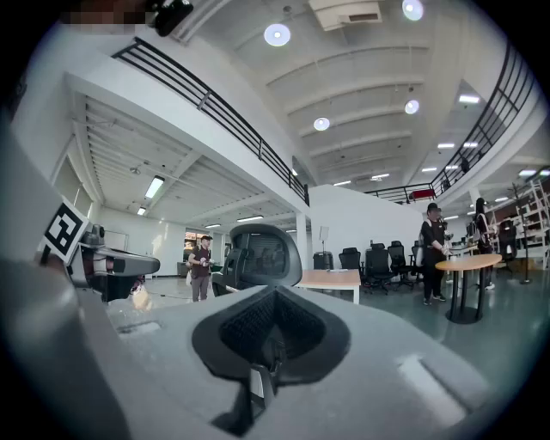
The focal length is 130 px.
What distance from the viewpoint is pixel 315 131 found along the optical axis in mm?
4805

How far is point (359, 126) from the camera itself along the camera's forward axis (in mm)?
4204

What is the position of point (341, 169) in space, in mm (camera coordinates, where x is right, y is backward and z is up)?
(3869, -6950, 2951)

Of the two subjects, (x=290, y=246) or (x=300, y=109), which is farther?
(x=300, y=109)

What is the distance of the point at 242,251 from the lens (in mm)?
373

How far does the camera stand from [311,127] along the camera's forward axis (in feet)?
15.16

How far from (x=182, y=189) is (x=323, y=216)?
435.0cm

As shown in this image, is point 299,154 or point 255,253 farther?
point 299,154

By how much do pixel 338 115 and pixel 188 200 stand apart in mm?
6035

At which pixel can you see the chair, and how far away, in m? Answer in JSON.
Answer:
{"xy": [262, 254], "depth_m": 0.375}

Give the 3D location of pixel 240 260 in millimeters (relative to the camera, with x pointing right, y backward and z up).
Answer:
(-106, -361, -122)

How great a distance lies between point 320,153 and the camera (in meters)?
5.85

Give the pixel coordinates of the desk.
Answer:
(332, 280)

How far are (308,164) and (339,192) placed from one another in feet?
6.92

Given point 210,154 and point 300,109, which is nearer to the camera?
point 210,154

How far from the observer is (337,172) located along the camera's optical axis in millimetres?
7202

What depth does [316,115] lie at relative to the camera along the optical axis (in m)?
4.05

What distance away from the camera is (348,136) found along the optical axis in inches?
187.66

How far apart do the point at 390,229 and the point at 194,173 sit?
17.532ft
